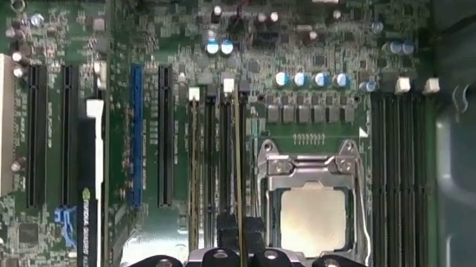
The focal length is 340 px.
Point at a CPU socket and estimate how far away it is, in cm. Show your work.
Pixel: (313, 208)
Edge pixels: (260, 201), (363, 201)
Size in the image = 363 − 260 = 103 px
True size ≈ 7.0 cm
Depth = focal length × true size ÷ size in the image = 340 × 7.0 ÷ 103 = 23.1 cm
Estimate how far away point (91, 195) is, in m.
0.153
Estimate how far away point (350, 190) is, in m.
0.228
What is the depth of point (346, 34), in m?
0.235
